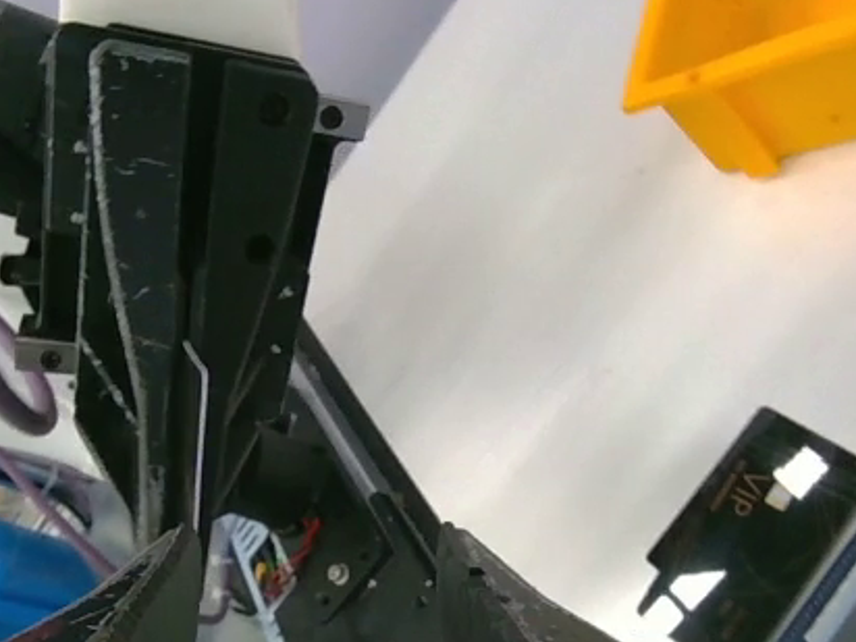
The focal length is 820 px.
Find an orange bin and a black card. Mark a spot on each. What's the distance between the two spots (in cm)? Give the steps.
Orange bin: at (786, 44), depth ≈ 31.4 cm
Black card: at (763, 522), depth ≈ 33.3 cm
Difference in the image plane ≈ 18.8 cm
Depth difference = 33.3 - 31.4 = 1.9 cm
Distance = √(difference in the image plane² + depth difference²) = √(18.8² + 1.9²) = 18.9 cm
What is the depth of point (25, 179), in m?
0.274
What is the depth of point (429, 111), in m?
0.627
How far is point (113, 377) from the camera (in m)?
0.206
